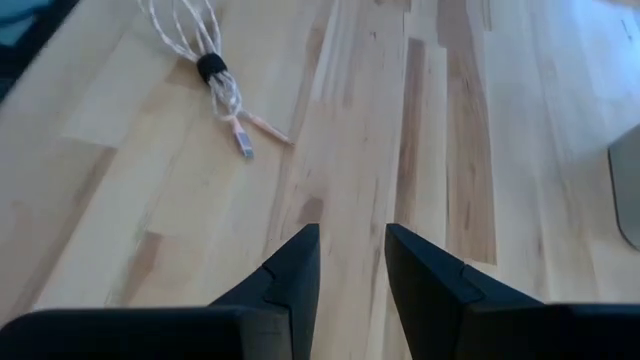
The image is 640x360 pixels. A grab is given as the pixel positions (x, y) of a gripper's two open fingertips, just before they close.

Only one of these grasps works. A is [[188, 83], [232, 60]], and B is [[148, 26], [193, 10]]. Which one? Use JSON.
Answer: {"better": "A", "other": "misses"}

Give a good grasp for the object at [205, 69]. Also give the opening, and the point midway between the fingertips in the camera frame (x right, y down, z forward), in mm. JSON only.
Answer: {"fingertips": [[188, 82], [234, 62]], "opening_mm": 44, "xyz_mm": [-101, -95, 284]}

